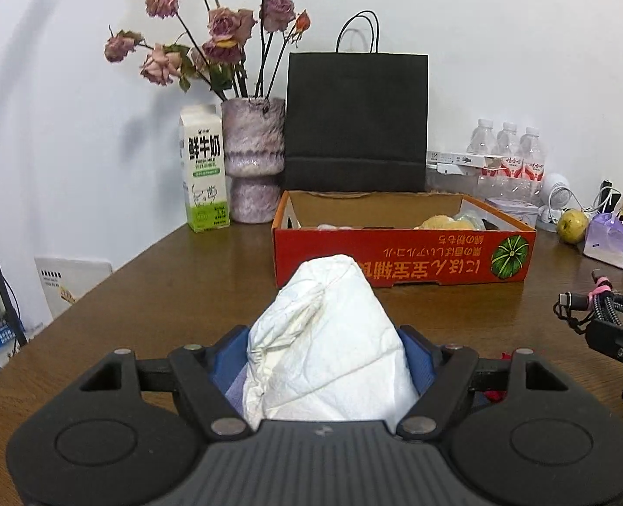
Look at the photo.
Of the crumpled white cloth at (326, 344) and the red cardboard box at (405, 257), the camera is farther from the red cardboard box.
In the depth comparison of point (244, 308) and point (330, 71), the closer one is point (244, 308).
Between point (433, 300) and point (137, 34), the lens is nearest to point (433, 300).
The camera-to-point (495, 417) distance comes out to six centimetres.
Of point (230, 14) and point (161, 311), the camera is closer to point (161, 311).
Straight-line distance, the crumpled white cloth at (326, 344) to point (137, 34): sixty-six centimetres.
